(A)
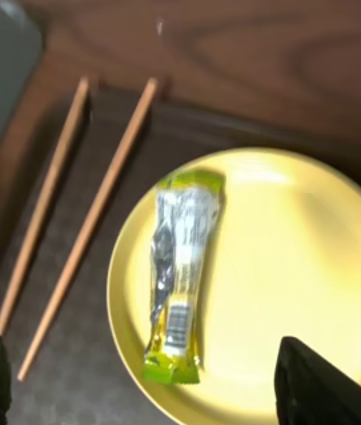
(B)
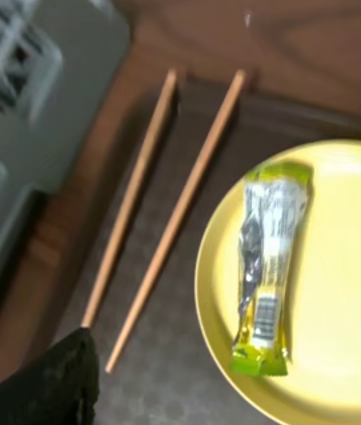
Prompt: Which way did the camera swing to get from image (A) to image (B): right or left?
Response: left

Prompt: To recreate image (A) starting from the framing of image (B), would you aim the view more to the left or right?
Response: right

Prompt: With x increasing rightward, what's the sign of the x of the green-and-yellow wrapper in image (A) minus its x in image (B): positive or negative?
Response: negative

